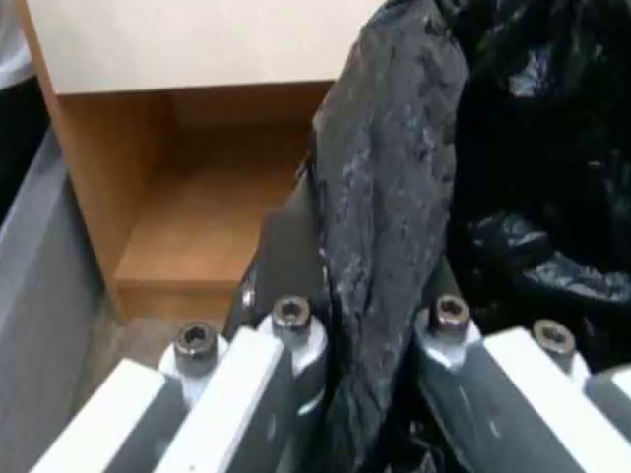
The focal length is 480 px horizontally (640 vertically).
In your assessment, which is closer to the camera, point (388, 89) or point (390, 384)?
point (390, 384)

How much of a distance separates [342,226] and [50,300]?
53.6 centimetres

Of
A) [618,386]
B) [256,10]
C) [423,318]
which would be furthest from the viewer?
[256,10]

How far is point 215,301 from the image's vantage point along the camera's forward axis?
0.652 meters

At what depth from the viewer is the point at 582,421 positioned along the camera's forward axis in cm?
7.2

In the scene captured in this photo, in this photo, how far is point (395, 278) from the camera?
0.331 feet

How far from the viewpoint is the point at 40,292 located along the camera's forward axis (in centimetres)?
52.0

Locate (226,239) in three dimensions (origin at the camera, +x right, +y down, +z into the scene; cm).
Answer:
(-12.5, 0.3, 67.5)

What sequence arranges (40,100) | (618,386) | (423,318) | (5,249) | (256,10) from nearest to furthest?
1. (618,386)
2. (423,318)
3. (256,10)
4. (5,249)
5. (40,100)

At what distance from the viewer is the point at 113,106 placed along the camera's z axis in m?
0.623

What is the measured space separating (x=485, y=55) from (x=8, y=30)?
53.8cm

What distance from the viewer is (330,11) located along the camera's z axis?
16.77 inches

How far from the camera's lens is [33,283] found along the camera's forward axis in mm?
507

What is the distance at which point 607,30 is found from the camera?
16.5cm

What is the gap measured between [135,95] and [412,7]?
63.7 cm

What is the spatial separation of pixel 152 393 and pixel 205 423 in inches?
0.51

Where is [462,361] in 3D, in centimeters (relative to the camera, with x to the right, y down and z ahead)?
(2.8, 1.8, 9.5)

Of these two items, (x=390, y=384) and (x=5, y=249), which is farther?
(x=5, y=249)

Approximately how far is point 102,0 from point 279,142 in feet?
1.331

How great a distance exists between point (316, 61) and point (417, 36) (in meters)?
0.342

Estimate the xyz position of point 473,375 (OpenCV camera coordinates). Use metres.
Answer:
(0.029, 0.019, 0.091)

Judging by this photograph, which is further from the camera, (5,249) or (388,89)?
(5,249)

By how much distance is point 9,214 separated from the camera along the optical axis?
528 mm
